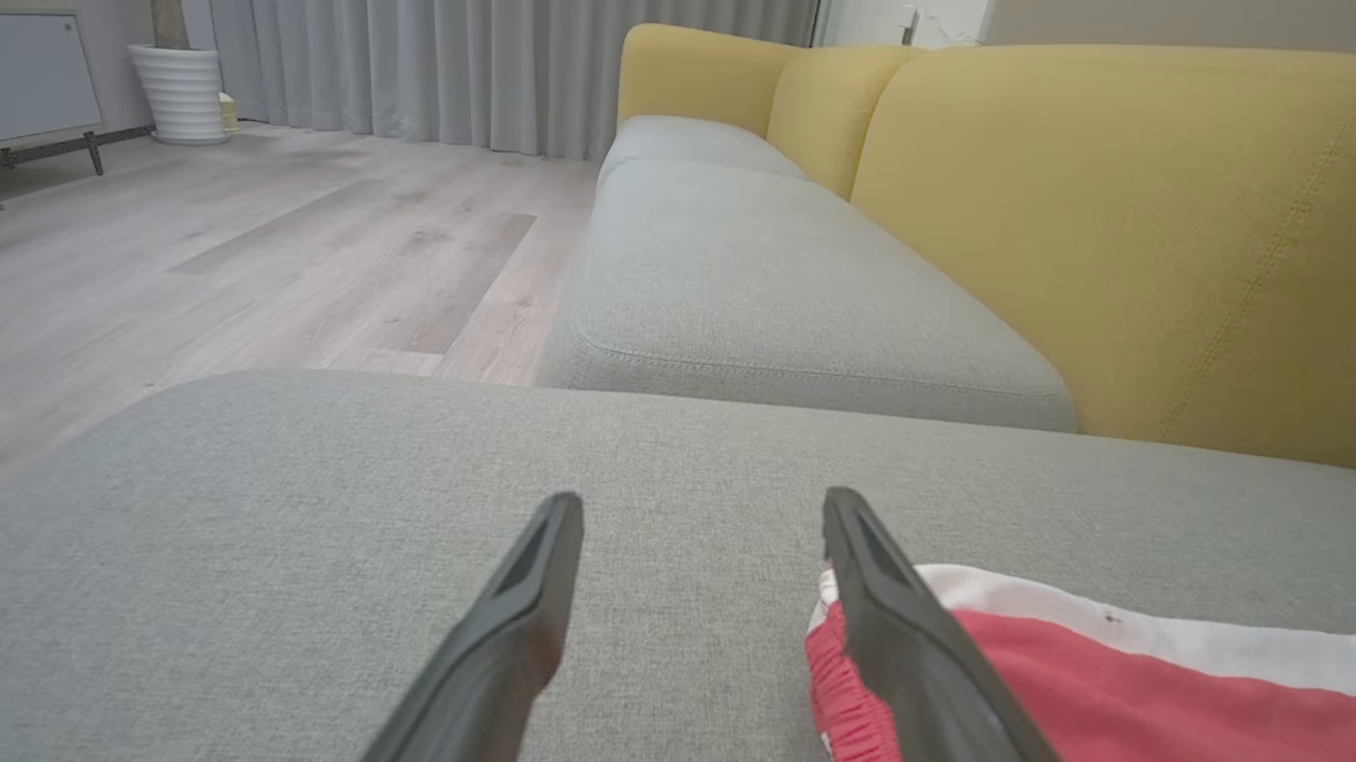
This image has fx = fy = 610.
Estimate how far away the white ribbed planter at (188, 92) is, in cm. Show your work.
Actual span ~ 27.9 cm
Opposite edges: (148, 97), (220, 89)
Apparent span = sqrt((220 - 148)**2 + (97 - 89)**2) = 72 px
Distance = focal length * actual span / apparent span = 610 * 27.9 / 72 = 236.4 cm
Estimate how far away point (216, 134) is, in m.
2.584
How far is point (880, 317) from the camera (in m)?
0.651
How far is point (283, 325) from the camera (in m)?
1.235
